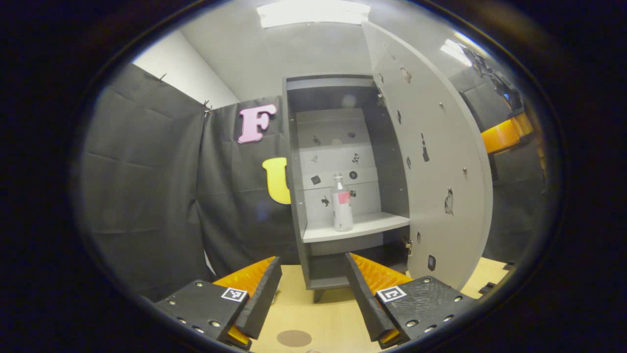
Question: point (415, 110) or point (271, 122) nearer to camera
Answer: point (415, 110)

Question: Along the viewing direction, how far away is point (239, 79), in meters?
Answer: 2.229 metres

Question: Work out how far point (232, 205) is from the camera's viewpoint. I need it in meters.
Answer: 0.970 metres

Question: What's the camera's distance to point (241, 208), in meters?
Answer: 0.971 metres

